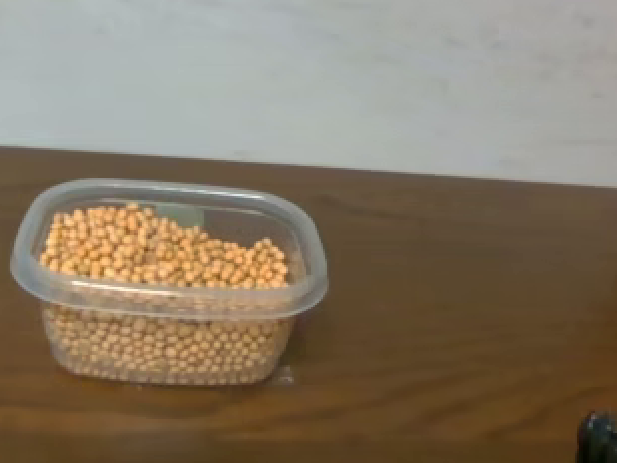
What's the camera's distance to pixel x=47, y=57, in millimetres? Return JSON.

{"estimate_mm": 542}

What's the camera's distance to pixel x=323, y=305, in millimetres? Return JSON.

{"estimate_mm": 434}

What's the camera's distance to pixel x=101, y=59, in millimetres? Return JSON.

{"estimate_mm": 553}

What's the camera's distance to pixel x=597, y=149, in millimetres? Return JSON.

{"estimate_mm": 703}

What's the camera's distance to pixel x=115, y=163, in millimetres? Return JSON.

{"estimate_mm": 578}

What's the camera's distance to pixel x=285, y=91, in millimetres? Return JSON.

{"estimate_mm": 602}

